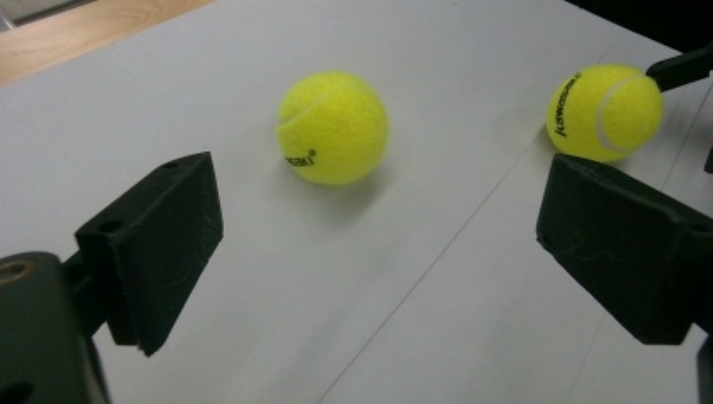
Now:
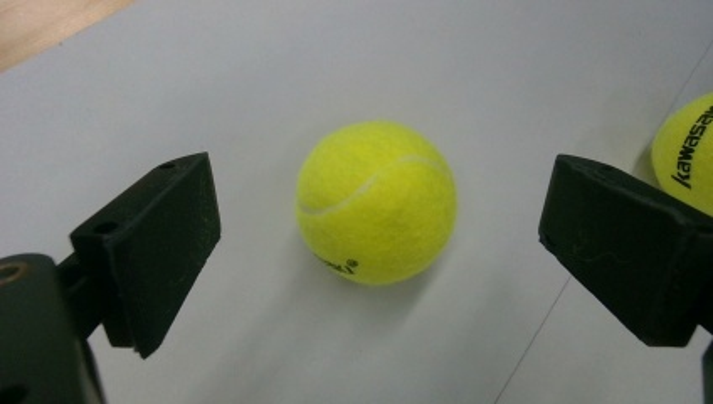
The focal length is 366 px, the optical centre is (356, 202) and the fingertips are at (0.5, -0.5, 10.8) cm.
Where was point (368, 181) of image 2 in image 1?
[322, 94]
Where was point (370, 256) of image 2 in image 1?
[324, 144]
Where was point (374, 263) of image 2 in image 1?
[326, 150]
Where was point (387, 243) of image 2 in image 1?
[334, 133]
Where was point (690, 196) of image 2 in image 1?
[567, 143]
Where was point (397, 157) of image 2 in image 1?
[342, 82]
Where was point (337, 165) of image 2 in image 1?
[303, 88]
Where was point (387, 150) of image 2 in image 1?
[336, 79]
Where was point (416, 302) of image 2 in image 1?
[365, 211]
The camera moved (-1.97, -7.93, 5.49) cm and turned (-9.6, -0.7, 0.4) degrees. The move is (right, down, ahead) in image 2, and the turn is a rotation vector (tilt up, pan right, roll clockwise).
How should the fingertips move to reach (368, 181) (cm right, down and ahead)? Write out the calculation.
Same point in image 1: (322, 94)
Lens distortion: small
Corrected for the turn = (322, 94) rotated by (9.6, 0.7, -0.4) degrees = (323, 24)
Shift in y = 24 - 181 = -157 px
Pixels from centre = 24 - 202 = -178 px
Depth = (focal length * move down - pixels from centre * move ahead) / shift = (366 * (-7.93) - (-178) * 5.49) / (-157) = (-2902.38 - (-977.22)) / (-157) = -1925.16 / (-157) = 12.3 cm
Right of the camera = (x - centre x) * depth / focal length = (368 - 356) * 12.3 / 366 = 0.4 cm
Down from the camera = (y - centre y) * depth / focal length = (181 - 202) * 12.3 / 366 = -0.7 cm
Offset = (right, down, depth) - fingertips = (0.4, -0.7, 12.3) - (0.5, -0.5, 10.8) = (-0.1, -0.2, 1.5) cm
Is that point where the fingertips would close? maybe
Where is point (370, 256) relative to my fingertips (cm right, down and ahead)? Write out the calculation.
Same point in image 1: (324, 144)
Lens distortion: small
Corrected for the turn = (324, 144) rotated by (9.6, 0.7, -0.4) degrees = (327, 79)
Shift in y = 79 - 256 = -177 px
Pixels from centre = 79 - 202 = -123 px
Depth = (focal length * move down - pixels from centre * move ahead) / shift = (366 * (-7.93) - (-123) * 5.49) / (-177) = (-2902.38 - (-675.27)) / (-177) = -2227.11 / (-177) = 12.6 cm
Right of the camera = (x - centre x) * depth / focal length = (370 - 356) * 12.6 / 366 = 0.5 cm
Down from the camera = (y - centre y) * depth / focal length = (256 - 202) * 12.6 / 366 = 1.9 cm
Offset = (right, down, depth) - fingertips = (0.5, 1.9, 12.6) - (0.5, -0.5, 10.8) = (0.0, 2.4, 1.8) cm
Is that point where the fingertips would close? no
